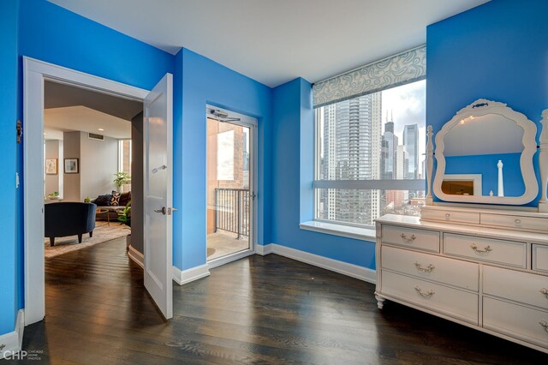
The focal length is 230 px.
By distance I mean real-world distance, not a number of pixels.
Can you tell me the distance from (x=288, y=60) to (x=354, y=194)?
1.85 meters

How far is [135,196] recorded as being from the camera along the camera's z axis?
10.8ft

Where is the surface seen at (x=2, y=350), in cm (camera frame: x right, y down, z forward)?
(-167, 103, 142)

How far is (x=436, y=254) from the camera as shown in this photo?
1.73 meters

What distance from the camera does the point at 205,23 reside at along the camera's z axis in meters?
2.11

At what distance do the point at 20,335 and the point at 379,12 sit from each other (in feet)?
11.8

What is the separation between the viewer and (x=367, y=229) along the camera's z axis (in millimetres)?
2846

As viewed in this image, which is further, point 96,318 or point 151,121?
point 151,121

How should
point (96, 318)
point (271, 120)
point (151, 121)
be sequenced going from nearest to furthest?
point (96, 318), point (151, 121), point (271, 120)

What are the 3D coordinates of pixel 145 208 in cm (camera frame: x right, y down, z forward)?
(-134, 27, 240)

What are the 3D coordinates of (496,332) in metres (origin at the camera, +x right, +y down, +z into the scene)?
(1.43, 0.96, 1.48)

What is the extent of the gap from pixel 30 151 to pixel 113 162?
264 inches

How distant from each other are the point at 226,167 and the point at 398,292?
98.0 inches

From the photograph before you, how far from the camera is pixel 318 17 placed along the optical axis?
6.61ft

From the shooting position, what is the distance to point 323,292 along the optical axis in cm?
230

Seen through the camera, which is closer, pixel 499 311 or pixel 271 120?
pixel 499 311

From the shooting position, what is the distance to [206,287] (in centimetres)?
241

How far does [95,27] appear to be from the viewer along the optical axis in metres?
2.07

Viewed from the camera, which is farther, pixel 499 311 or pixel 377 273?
pixel 377 273

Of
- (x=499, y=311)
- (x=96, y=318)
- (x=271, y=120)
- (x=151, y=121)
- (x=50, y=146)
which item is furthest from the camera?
(x=50, y=146)

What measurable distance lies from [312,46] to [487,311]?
266 centimetres

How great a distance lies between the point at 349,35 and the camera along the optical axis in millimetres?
2248

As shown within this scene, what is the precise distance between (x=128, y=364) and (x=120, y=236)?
12.4 ft
